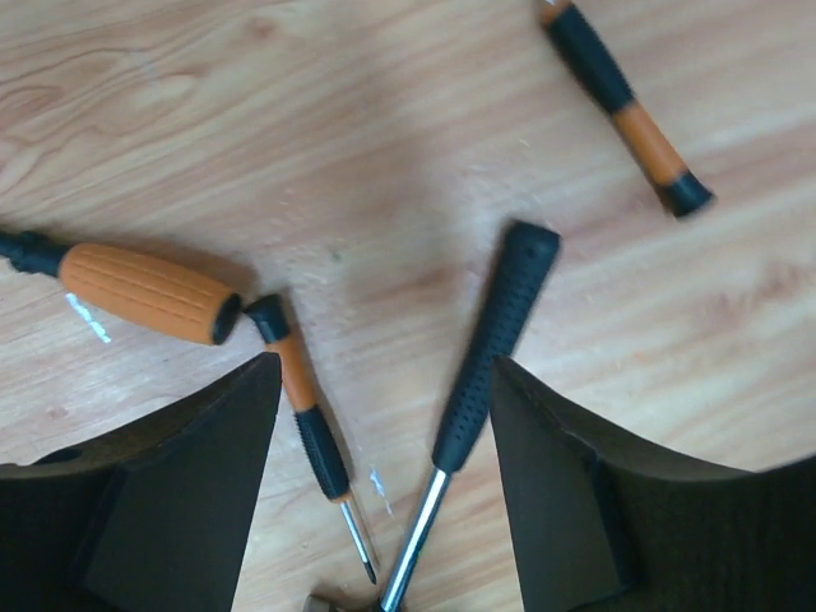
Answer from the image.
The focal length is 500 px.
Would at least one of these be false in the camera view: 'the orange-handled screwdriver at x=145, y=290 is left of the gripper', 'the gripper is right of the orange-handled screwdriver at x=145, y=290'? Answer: no
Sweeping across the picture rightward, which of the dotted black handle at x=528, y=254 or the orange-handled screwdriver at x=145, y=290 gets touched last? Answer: the dotted black handle
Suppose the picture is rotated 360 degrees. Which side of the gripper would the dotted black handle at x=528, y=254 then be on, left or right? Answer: right
